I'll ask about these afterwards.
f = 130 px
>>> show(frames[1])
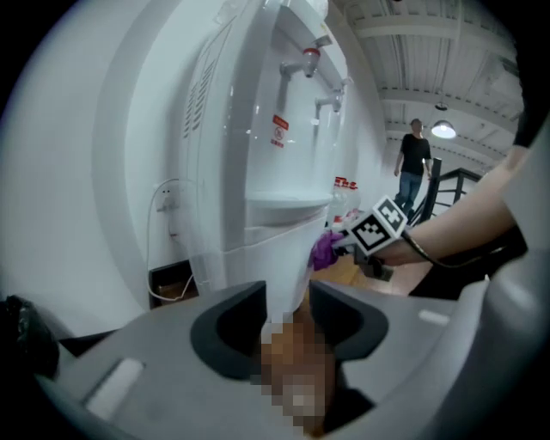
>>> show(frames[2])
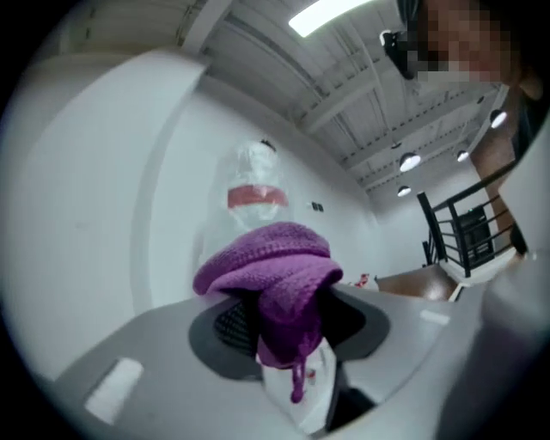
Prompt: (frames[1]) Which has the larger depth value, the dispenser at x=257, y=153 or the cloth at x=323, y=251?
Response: The cloth.

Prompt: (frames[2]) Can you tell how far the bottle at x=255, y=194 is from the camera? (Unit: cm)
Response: 31.4 centimeters.

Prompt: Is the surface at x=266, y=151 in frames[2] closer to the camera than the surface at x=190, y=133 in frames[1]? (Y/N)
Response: N.

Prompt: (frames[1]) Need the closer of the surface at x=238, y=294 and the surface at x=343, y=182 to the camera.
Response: The surface at x=238, y=294.

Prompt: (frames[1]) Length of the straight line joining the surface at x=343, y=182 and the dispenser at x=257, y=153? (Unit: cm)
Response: 99.6 centimeters.

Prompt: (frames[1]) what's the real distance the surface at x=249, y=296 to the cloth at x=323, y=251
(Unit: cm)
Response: 26.1 centimeters.

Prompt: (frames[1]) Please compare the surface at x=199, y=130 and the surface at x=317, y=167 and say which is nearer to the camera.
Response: The surface at x=199, y=130.

